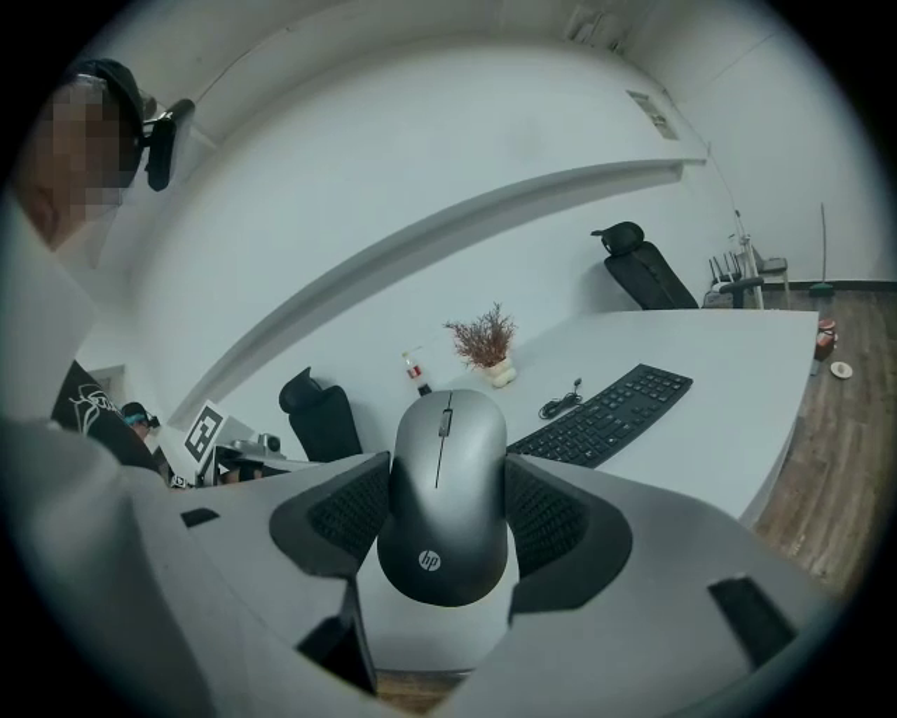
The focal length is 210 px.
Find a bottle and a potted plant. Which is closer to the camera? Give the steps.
Bottle: pixel (412, 368), depth ≈ 100.8 cm
Potted plant: pixel (484, 340), depth ≈ 67.7 cm
Comparison: 67.7 < 100.8
Closer to the camera: potted plant
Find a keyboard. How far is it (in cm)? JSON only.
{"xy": [596, 429], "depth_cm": 28.9}
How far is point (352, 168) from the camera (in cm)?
75.7
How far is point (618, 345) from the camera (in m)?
0.511
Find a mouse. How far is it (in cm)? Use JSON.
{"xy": [443, 534], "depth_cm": 7.4}
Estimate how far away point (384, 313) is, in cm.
100.6
